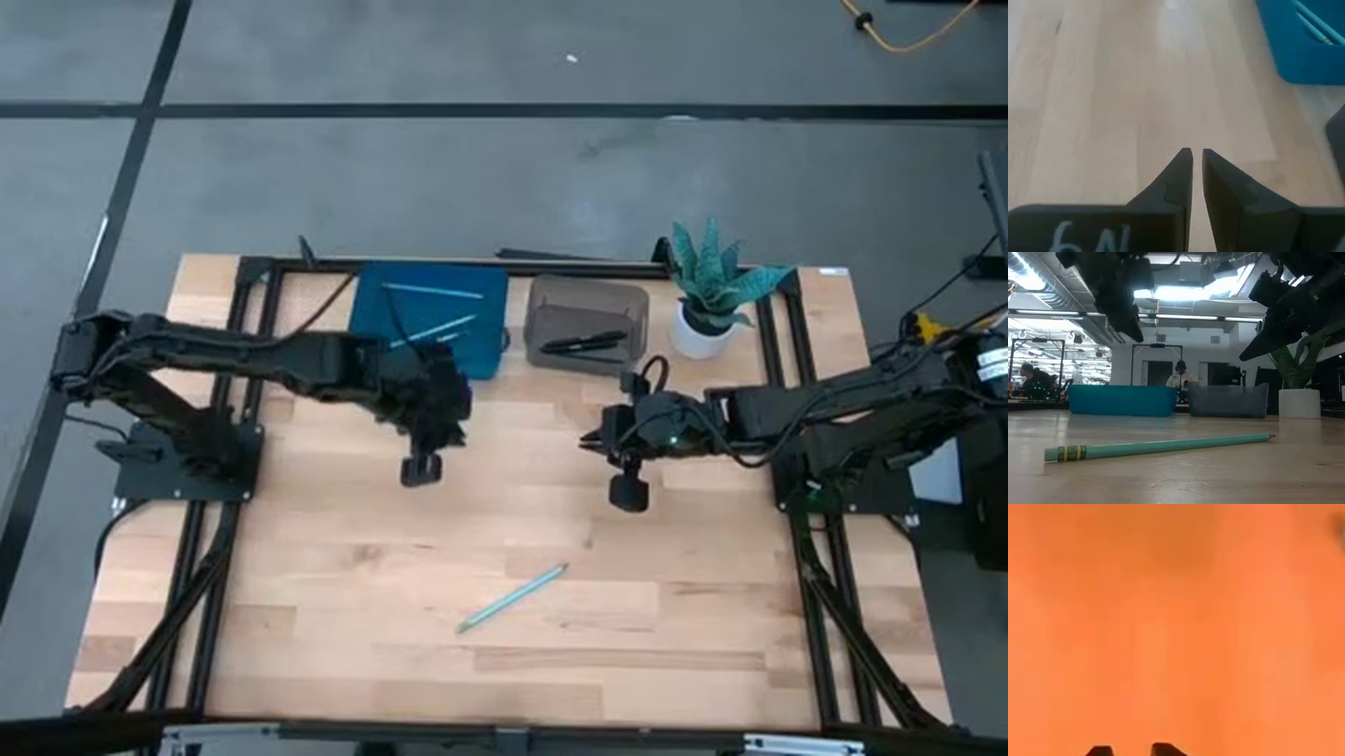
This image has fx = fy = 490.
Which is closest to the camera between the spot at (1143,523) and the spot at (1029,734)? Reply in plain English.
Between the spot at (1143,523) and the spot at (1029,734), the one closer to the camera is the spot at (1029,734).
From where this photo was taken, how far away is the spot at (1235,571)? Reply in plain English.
The scene depth at the spot at (1235,571) is 289 millimeters.
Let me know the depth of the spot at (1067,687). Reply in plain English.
Measured from the camera, the spot at (1067,687) is 240 millimeters away.
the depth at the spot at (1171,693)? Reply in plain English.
The photo places the spot at (1171,693) at a depth of 254 millimeters.
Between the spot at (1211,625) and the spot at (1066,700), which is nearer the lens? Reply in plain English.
Between the spot at (1066,700) and the spot at (1211,625), the one more in the foreground is the spot at (1066,700).
